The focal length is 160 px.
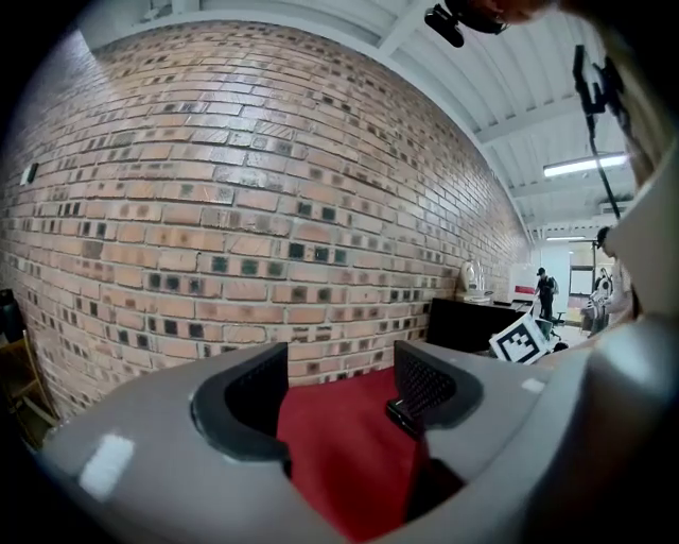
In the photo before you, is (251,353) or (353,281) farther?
(353,281)

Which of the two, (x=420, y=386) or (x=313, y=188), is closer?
(x=420, y=386)

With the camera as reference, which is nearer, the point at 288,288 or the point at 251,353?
the point at 251,353

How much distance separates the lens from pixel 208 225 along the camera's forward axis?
32.3 cm

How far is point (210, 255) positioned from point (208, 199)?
14.5 centimetres

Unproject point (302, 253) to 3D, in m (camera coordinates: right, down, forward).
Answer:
(-0.107, -0.043, 0.440)

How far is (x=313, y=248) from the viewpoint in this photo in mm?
455

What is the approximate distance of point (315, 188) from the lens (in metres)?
0.453

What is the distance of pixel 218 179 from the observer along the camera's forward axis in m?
0.325

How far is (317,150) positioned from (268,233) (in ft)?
1.046

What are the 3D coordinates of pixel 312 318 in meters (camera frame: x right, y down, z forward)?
(-0.084, 0.146, 0.456)

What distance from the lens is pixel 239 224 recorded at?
0.359 metres

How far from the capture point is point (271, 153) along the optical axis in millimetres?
385

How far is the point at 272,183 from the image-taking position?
393 mm

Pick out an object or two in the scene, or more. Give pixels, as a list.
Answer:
- handset [404,414]

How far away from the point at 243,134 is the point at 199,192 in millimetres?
215

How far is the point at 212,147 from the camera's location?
30.5 centimetres

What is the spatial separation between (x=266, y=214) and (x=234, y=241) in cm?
10.9
